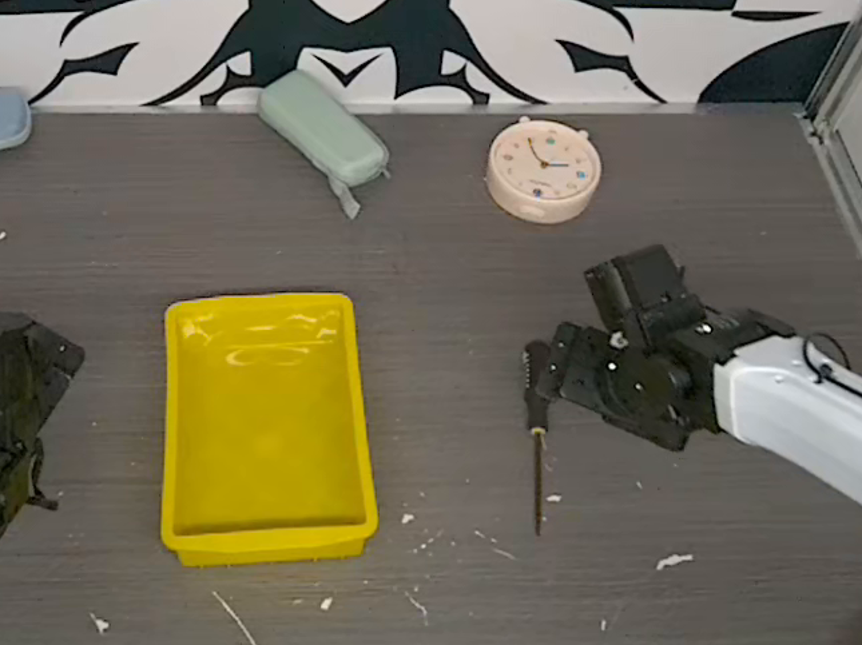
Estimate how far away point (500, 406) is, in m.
0.987
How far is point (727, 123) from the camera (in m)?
1.242
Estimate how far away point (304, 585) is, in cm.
87.6
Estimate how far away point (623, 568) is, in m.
0.884
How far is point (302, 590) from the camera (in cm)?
86.8
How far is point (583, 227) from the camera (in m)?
1.130
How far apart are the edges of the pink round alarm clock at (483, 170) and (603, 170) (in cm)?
13.7
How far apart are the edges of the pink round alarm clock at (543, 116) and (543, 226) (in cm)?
13.9
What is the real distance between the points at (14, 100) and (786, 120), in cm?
94.0
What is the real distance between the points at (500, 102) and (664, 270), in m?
0.570
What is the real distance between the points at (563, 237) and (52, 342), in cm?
57.6
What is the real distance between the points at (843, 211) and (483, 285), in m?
0.451
